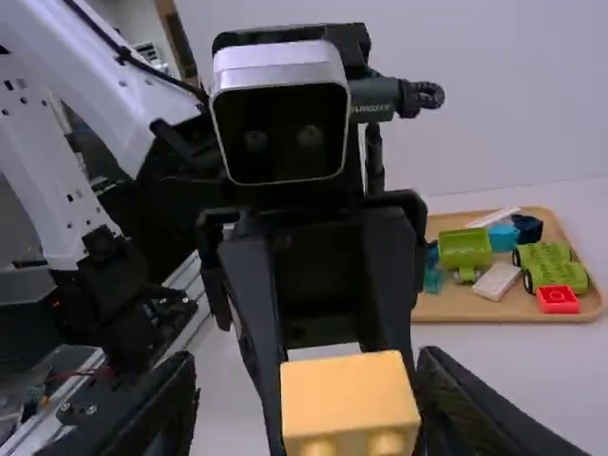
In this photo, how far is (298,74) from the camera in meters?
0.106

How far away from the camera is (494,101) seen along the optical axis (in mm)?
656

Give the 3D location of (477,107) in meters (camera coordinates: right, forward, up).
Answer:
(0.311, 0.668, 0.225)

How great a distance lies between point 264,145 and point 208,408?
1.285 ft

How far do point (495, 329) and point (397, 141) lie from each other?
42.8cm

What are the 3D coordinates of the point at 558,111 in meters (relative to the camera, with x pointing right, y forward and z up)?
(0.438, 0.638, 0.209)

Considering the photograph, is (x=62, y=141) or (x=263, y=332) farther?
(x=62, y=141)

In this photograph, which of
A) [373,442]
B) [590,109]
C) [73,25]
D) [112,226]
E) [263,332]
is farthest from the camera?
[590,109]

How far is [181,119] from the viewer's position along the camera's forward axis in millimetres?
262

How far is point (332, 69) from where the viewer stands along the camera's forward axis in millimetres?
108

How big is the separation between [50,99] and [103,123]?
0.442 ft

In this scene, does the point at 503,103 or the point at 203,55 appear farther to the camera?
the point at 203,55

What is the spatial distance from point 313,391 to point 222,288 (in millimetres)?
96

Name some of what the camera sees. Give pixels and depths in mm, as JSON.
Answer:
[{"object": "block", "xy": [351, 404], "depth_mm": 86}]

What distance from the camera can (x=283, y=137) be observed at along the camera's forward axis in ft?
0.389

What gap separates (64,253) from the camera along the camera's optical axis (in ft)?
1.208

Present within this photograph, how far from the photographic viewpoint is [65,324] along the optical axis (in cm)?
43.2

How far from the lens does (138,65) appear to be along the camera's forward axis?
265mm
